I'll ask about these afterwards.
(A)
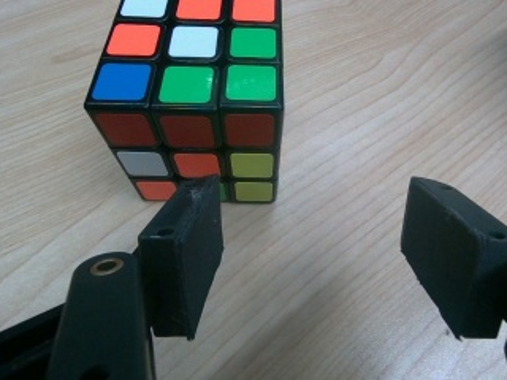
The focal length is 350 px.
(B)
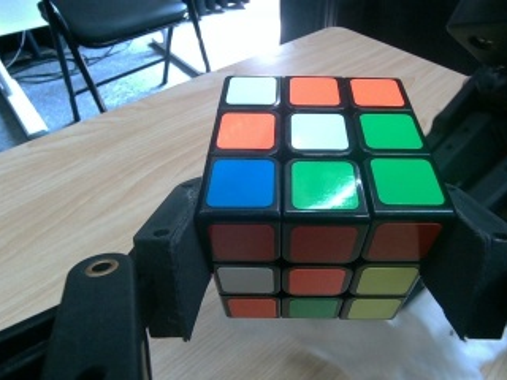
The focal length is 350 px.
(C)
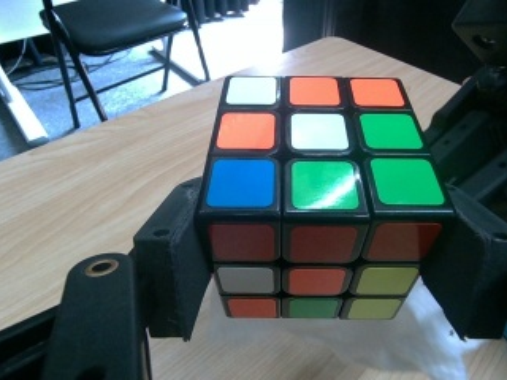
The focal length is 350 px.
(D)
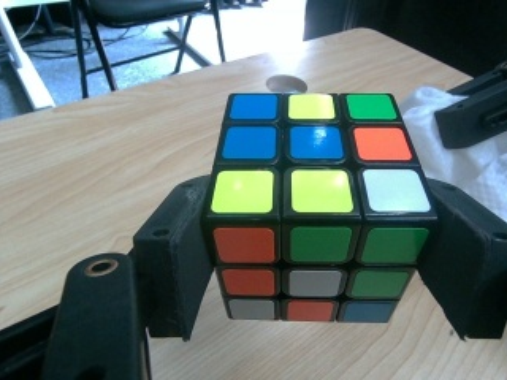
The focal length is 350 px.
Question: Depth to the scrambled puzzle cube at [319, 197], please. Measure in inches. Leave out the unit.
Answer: 3.0

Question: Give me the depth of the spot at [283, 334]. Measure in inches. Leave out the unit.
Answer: 8.1

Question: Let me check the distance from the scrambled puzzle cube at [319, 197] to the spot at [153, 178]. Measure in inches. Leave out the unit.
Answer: 9.4

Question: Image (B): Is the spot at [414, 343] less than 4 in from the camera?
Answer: no

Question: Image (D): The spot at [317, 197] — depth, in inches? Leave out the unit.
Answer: 3.0

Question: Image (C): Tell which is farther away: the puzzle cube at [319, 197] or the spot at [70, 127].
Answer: spot at [70, 127]

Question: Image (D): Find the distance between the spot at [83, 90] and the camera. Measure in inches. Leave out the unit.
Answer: 54.0

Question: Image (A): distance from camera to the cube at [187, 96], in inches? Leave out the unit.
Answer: 3.9

